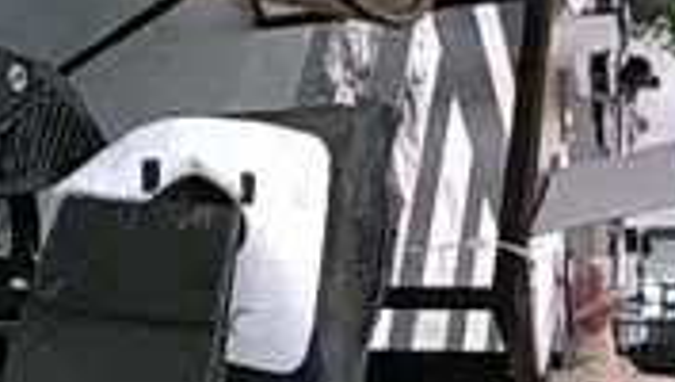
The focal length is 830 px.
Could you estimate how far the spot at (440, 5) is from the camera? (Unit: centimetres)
I'd estimate 228.0 cm.
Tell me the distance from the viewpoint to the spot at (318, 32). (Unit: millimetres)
I'd estimate 3003 mm.
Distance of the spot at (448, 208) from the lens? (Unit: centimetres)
That's 450.1 cm.
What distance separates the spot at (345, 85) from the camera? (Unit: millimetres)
I'd say 3214 mm.
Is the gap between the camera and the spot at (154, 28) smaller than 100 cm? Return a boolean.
False
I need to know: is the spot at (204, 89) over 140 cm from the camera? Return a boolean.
True
